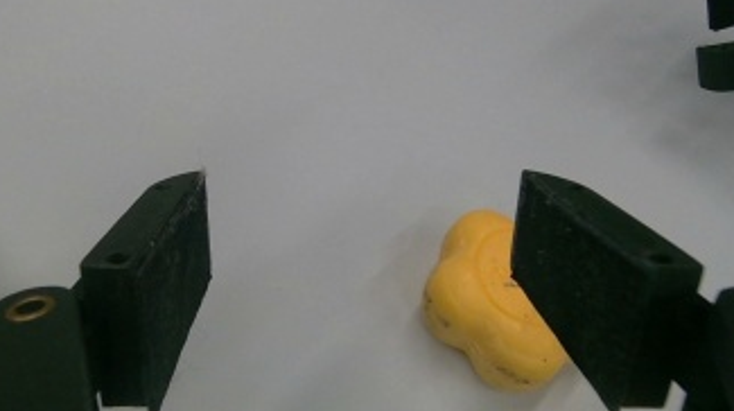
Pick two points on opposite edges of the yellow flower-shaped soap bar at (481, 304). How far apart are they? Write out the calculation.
Physical size ≈ 5.9 cm
Edge pixels: (451, 228), (516, 389)
Size in pixels = √((516 - 451)² + (389 - 228)²) = 174 px
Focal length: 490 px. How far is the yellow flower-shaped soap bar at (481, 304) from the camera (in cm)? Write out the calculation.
Distance from the camera = focal length · physical size / size in pixels = 490 · 5.9 / 174 = 16.6 cm
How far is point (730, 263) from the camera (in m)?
0.216
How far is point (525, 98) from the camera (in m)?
0.276
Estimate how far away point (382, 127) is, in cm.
25.7
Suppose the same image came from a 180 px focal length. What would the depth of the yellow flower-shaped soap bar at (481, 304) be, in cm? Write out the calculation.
Distance from the camera = focal length · physical size / size in pixels = 180 · 5.9 / 174 = 6.1 cm
